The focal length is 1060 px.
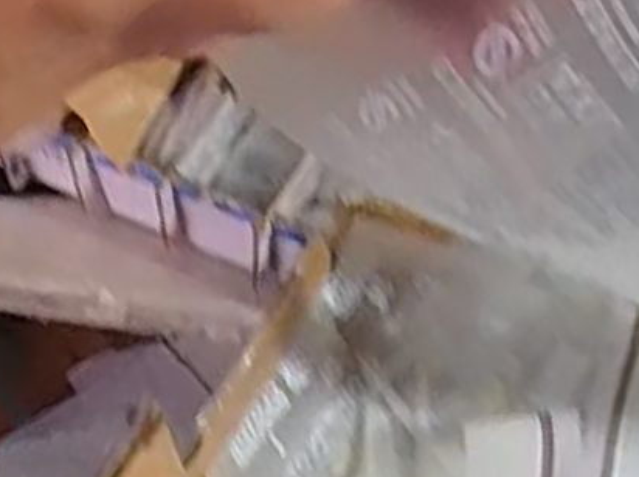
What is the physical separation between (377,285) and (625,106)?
0.650ft

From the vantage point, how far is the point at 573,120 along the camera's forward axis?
31.9 centimetres

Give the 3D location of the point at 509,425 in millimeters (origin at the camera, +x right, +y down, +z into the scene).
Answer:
(80, 79, 451)

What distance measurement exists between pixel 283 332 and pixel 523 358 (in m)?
0.109

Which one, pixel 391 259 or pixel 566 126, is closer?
pixel 566 126

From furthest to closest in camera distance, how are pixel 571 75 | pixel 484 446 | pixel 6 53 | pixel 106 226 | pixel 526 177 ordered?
pixel 106 226
pixel 484 446
pixel 526 177
pixel 571 75
pixel 6 53

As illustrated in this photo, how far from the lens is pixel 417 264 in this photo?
47.9cm

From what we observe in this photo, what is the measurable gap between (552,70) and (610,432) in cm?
20.9

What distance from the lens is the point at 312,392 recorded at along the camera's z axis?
0.485 metres

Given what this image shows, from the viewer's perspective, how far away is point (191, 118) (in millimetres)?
652

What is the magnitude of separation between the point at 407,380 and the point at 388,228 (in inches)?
2.89

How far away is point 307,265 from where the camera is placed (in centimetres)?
47.6

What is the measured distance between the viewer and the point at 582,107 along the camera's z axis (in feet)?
1.031

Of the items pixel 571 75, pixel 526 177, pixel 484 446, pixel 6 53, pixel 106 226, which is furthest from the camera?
pixel 106 226

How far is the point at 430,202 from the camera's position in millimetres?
375

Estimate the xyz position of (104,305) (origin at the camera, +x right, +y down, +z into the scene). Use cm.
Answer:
(-14.1, 4.4, 68.6)

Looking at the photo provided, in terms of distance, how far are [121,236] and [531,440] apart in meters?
0.359

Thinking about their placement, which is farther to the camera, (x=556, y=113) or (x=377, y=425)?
(x=377, y=425)

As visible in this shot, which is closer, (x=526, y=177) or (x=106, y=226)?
(x=526, y=177)

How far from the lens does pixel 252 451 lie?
45.3 cm

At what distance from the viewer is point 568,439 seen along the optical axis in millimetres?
450

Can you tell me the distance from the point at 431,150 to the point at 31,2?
0.466ft

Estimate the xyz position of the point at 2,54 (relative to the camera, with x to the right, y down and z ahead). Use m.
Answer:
(-0.083, -0.048, 0.274)
